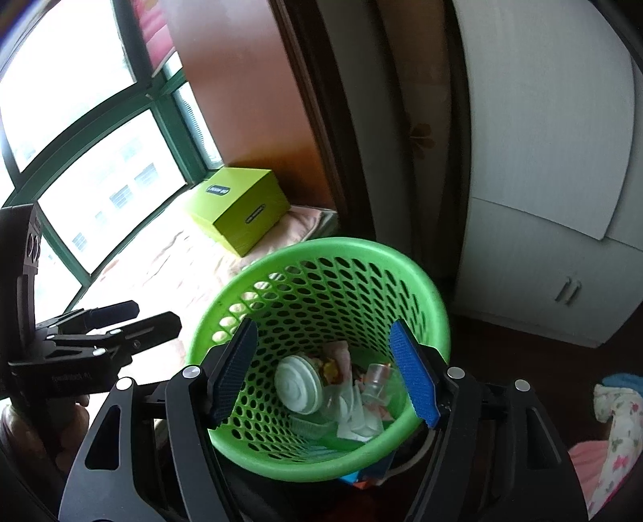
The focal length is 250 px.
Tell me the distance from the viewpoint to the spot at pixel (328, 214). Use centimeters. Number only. 43.4
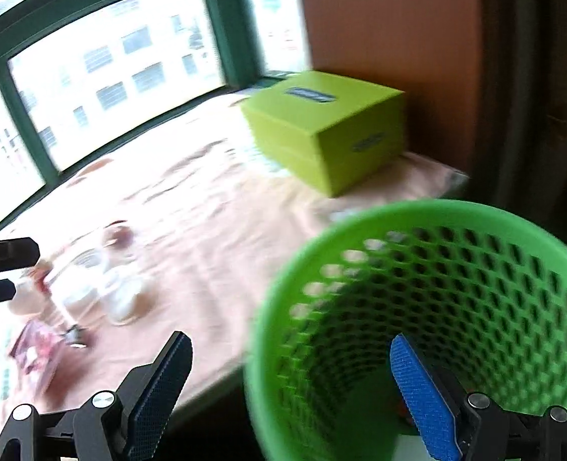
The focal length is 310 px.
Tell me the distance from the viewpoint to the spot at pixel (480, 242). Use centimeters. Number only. 24.2
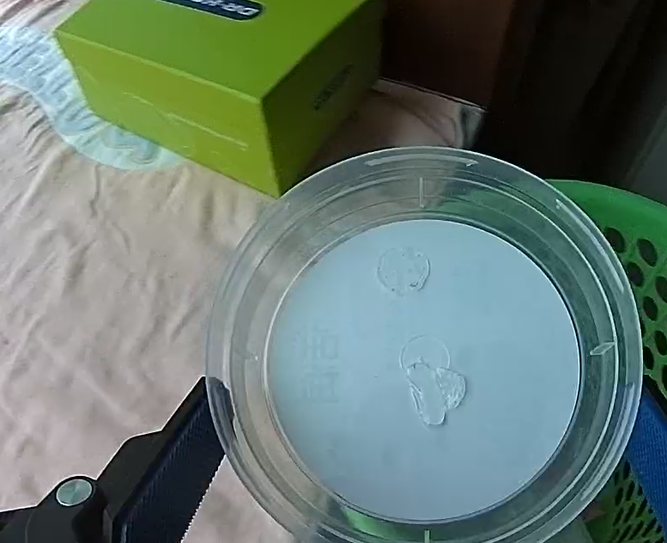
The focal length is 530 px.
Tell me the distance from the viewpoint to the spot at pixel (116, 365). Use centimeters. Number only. 27.6
